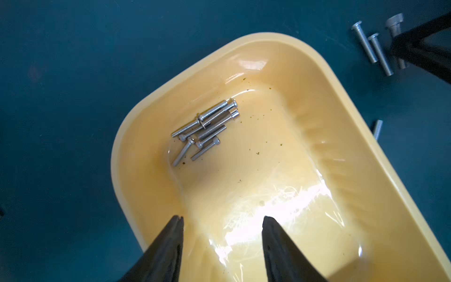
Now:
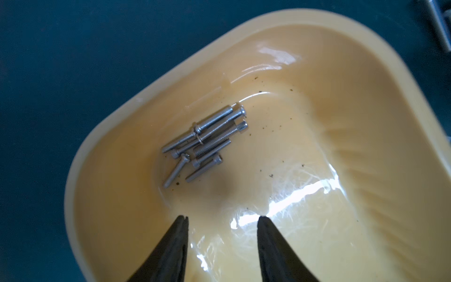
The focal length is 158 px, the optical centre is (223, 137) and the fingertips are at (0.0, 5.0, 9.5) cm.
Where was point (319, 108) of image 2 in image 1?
[290, 102]
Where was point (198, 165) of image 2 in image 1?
[201, 147]
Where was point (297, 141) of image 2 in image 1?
[276, 126]
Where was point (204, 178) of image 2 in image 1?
[205, 156]
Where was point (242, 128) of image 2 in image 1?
[235, 116]
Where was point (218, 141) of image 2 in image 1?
[217, 127]
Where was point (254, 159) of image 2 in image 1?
[245, 141]
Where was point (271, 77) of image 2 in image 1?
[255, 78]
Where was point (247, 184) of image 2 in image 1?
[240, 160]
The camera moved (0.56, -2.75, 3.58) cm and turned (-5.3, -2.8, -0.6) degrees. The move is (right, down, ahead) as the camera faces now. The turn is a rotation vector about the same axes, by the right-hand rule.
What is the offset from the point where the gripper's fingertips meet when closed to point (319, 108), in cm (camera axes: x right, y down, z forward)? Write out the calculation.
Match in image 1: (290, 102)
Lens distortion: small
With the camera's turn undone = (290, 102) rotated by (5.3, 2.8, 0.6) degrees = (302, 86)
Shift in y = 86 - 108 = -22 px
Pixels from centre = 86 - 137 = -51 px
Depth = (focal length * move down - pixels from centre * move ahead) / shift = (158 * (-2.75) - (-51) * 3.58) / (-22) = (-434.5 - (-182.58)) / (-22) = -251.92 / (-22) = 11.5 cm
Right of the camera ~ 7.1 cm
Down from the camera ~ -1.9 cm
Offset = (right, down, depth) - fingertips = (7.1, -1.9, 11.5) - (0.0, 5.0, 9.5) = (7.1, -6.9, 2.0) cm
Is that point where the fingertips would close? no
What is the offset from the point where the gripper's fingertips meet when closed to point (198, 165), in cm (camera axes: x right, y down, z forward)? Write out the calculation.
Match in image 1: (201, 147)
Lens distortion: small
With the camera's turn undone = (201, 147) rotated by (5.3, 2.8, 0.6) degrees = (209, 132)
Shift in y = 132 - 165 = -33 px
Pixels from centre = 132 - 137 = -5 px
Depth = (focal length * move down - pixels from centre * move ahead) / shift = (158 * (-2.75) - (-5) * 3.58) / (-33) = (-434.5 - (-17.9)) / (-33) = -416.6 / (-33) = 12.6 cm
Right of the camera = (x - centre x) * depth / focal length = (198 - 223) * 12.6 / 158 = -2.0 cm
Down from the camera = (y - centre y) * depth / focal length = (165 - 137) * 12.6 / 158 = 2.2 cm
Offset = (right, down, depth) - fingertips = (-2.0, 2.2, 12.6) - (0.0, 5.0, 9.5) = (-2.0, -2.8, 3.1) cm
Is that point where the fingertips would close? no
